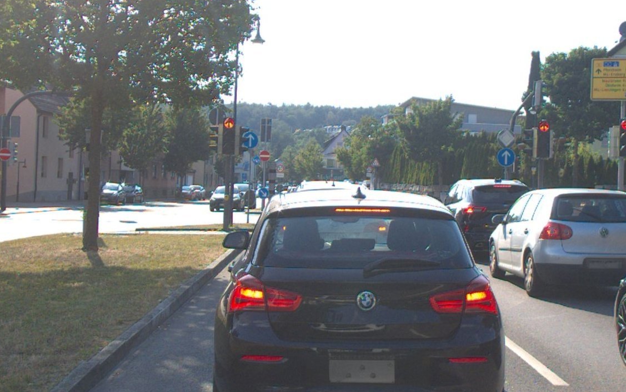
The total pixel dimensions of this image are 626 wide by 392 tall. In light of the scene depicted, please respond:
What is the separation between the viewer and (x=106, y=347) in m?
7.64

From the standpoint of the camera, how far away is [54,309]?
31.5 feet

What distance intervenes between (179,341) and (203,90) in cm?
929

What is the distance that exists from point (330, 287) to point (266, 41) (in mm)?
26219

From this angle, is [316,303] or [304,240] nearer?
[316,303]

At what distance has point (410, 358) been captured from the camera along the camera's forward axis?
488 centimetres

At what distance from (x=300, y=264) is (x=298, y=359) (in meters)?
0.49

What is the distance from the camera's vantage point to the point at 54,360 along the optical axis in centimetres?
689

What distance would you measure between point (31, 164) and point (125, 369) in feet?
186

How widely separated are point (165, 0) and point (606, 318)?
864 cm

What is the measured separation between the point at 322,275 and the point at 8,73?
12245mm

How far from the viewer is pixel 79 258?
53.1ft

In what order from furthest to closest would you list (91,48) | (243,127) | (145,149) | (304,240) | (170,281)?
1. (145,149)
2. (243,127)
3. (91,48)
4. (170,281)
5. (304,240)

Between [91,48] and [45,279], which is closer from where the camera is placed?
[45,279]

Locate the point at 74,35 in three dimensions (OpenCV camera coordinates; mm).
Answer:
(-4161, -2671, 15649)

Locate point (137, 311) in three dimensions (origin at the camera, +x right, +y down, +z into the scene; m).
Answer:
(-1.88, 1.17, 9.67)

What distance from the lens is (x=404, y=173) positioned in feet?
247

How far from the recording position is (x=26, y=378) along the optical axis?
6.35m

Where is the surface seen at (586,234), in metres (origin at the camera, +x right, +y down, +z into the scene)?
(3.67, 0.49, 11.98)

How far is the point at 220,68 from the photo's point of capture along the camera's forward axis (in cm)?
1638

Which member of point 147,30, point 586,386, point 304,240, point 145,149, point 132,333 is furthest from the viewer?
point 145,149

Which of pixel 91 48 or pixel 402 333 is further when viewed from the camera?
pixel 91 48

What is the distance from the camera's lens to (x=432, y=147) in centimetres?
6191
